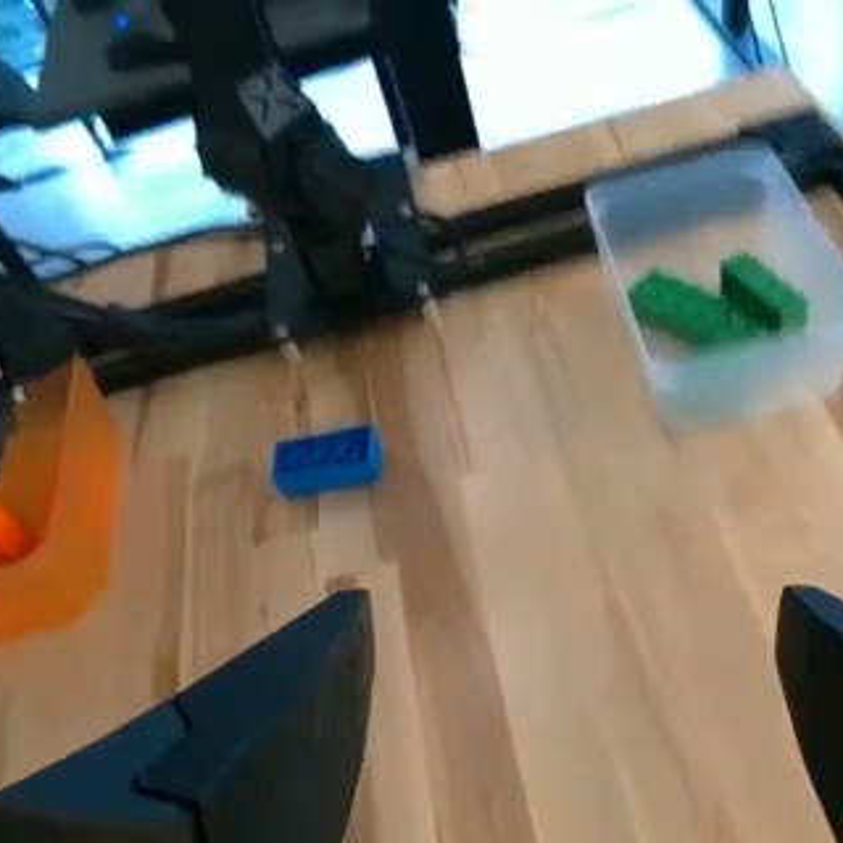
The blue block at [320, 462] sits 0.441 meters from the gripper's fingertips.
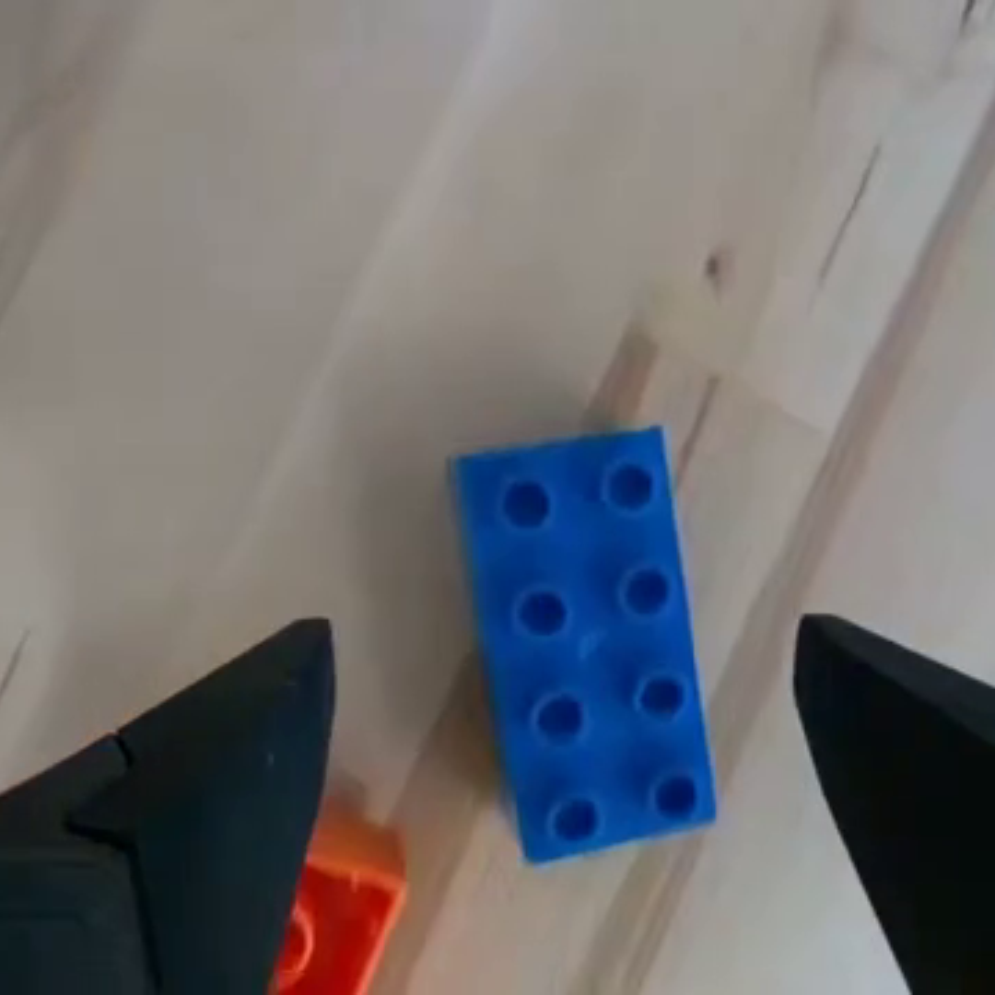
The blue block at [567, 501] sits 0.035 meters from the gripper's fingertips.
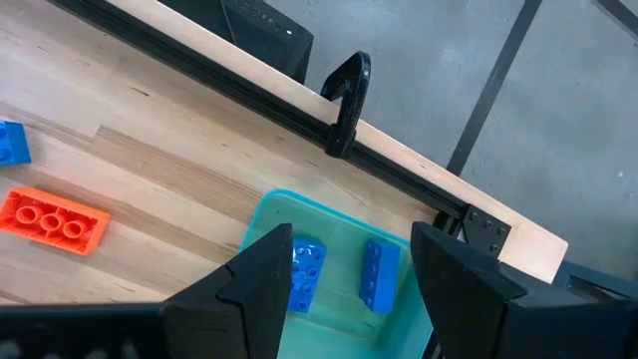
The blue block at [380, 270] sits 0.218 meters from the gripper's fingertips.
